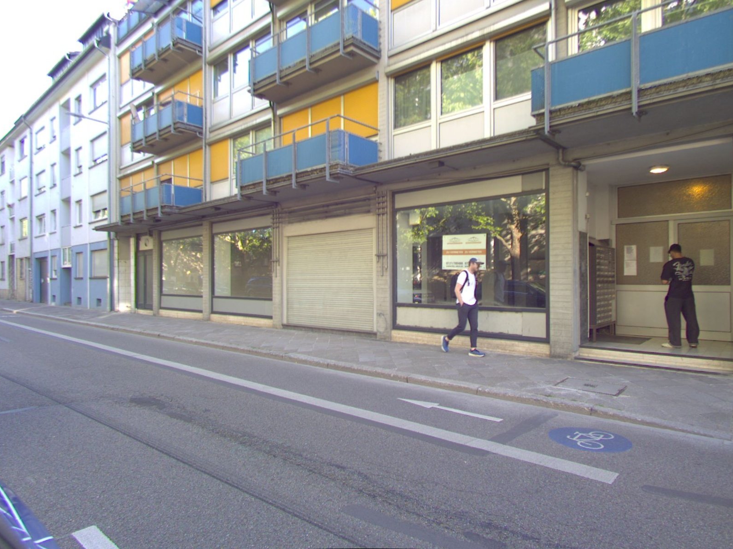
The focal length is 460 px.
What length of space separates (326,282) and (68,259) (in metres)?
22.0

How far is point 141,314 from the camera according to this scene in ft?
64.2

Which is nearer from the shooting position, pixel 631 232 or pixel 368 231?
pixel 631 232

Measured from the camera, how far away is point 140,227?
1865cm

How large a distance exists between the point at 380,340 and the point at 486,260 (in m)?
3.08

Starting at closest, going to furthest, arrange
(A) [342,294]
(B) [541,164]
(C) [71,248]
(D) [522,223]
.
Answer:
(B) [541,164], (A) [342,294], (D) [522,223], (C) [71,248]

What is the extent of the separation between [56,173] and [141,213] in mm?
16350

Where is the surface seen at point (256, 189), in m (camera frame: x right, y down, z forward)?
(-2.74, -2.07, 11.43)

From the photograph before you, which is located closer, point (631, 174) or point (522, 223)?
point (631, 174)

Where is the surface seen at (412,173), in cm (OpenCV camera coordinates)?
(98, -206, 959)

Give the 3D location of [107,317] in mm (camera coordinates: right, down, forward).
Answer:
(-10953, 1778, 19413)

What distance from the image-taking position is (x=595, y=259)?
27.3 ft

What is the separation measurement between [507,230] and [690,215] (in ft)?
20.7

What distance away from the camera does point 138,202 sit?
16.2 metres

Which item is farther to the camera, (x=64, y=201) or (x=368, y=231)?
(x=64, y=201)

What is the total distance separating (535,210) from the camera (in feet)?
34.0

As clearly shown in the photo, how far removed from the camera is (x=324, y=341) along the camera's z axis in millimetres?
10629

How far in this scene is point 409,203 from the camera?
10135mm

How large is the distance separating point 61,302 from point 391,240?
999 inches

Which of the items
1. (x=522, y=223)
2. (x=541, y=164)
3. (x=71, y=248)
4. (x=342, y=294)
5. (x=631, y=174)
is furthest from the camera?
(x=71, y=248)

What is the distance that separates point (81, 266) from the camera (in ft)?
81.4

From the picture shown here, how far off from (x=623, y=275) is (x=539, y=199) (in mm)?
2445

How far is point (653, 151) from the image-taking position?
23.5 feet
